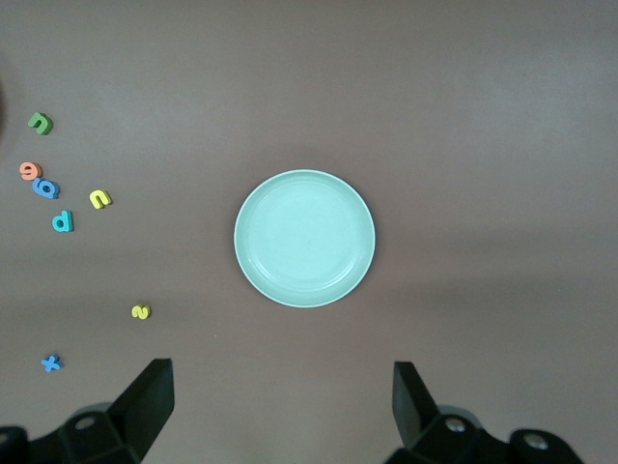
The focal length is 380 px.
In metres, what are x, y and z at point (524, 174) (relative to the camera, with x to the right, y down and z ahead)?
(0.303, -0.084, 0.526)

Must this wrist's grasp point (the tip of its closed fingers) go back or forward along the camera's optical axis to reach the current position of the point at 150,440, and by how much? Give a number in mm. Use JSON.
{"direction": "back", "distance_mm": 37}

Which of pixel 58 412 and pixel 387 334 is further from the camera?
pixel 58 412

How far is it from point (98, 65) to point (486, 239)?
23.68 inches

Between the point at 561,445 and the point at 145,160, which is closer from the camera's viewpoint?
the point at 561,445

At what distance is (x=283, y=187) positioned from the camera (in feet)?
1.728

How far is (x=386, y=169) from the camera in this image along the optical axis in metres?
0.530

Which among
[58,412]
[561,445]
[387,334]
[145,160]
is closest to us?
[561,445]

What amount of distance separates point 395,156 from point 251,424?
0.486 metres

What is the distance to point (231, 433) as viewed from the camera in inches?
24.39

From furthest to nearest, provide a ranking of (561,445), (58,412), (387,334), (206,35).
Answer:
(58,412) > (387,334) > (206,35) > (561,445)

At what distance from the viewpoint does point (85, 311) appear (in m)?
0.585

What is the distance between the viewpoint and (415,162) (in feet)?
1.730

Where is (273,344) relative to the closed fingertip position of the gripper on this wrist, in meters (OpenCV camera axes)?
(-0.048, 0.115, 0.422)

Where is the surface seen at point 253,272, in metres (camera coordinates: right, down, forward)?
(-0.085, 0.056, 0.548)

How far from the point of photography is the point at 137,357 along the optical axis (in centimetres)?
59.8

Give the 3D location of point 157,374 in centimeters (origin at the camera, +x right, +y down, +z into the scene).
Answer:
(-5.6, 5.1, 13.5)

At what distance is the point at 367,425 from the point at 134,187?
523 mm

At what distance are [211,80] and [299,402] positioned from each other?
1.665ft

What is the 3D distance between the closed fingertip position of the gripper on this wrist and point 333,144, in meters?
0.408

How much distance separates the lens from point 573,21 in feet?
1.599

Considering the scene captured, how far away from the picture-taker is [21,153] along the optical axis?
0.538 metres

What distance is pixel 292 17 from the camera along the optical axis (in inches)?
19.48

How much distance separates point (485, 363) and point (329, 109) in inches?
17.88

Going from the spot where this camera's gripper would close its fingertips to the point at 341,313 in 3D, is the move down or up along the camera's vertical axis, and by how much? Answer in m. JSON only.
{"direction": "down", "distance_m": 0.063}

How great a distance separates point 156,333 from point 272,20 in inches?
19.32

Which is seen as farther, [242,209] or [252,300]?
[252,300]
